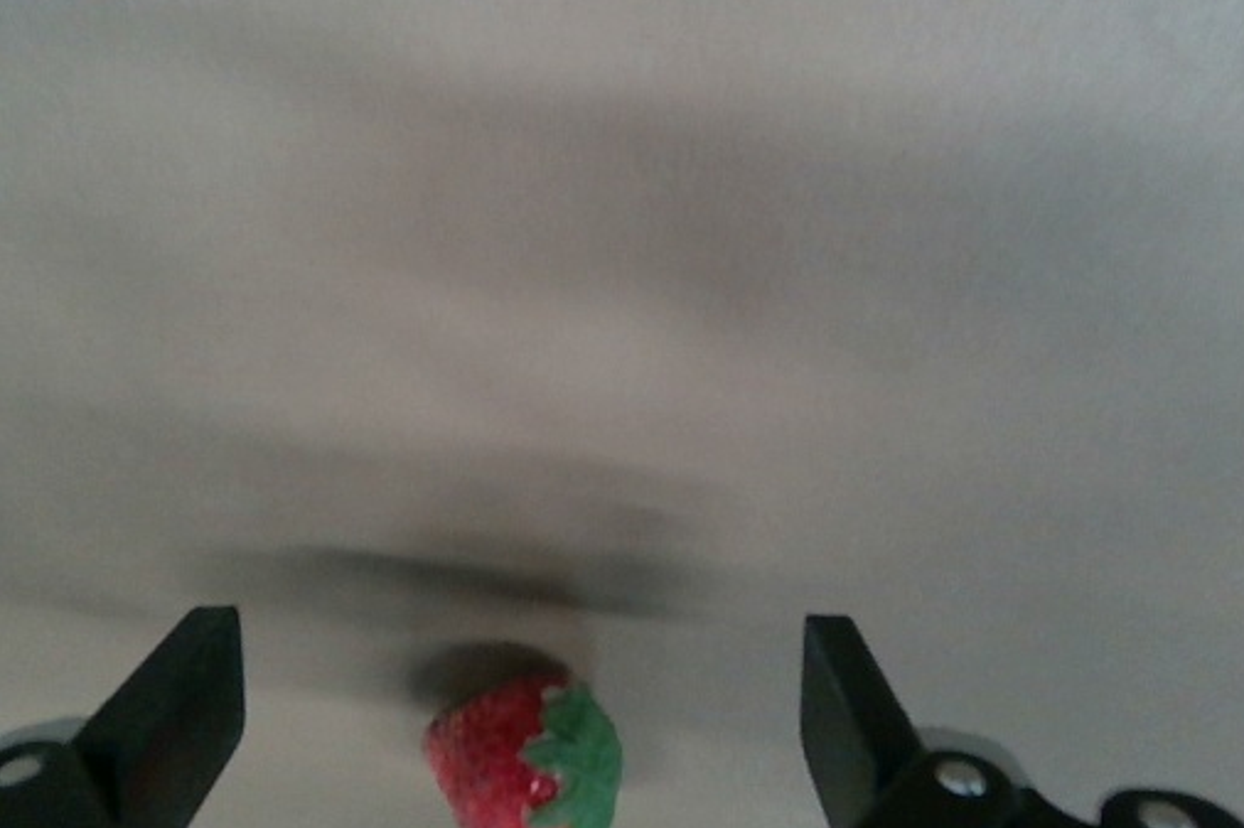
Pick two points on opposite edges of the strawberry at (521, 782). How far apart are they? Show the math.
Actual size ≈ 2.9 cm
Edge pixels: (456, 813), (616, 738)
Apparent size = √((616 - 456)² + (813 - 738)²) = 177 px
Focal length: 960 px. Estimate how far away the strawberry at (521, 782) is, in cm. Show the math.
Depth = focal length · actual size / apparent size = 960 · 2.9 / 177 = 15.7 cm
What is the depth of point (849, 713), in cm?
12.0
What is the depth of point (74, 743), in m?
0.115
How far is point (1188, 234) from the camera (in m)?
0.152
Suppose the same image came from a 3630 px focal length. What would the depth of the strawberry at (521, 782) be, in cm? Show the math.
Depth = focal length · actual size / apparent size = 3630 · 2.9 / 177 = 59.5 cm
